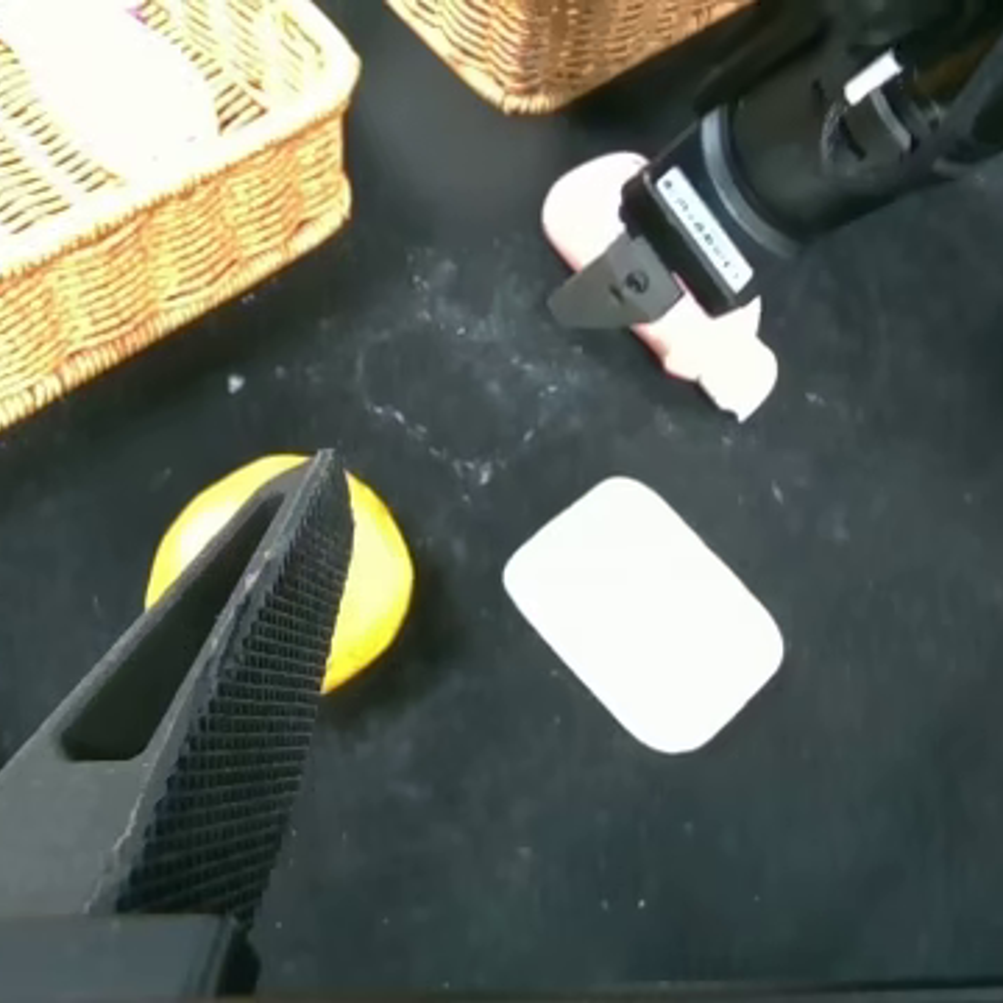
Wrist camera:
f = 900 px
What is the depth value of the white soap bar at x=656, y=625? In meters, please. 0.296 m
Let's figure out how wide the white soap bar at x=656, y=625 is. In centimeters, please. 6.2 cm
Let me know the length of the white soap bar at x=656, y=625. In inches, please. 3.4 in
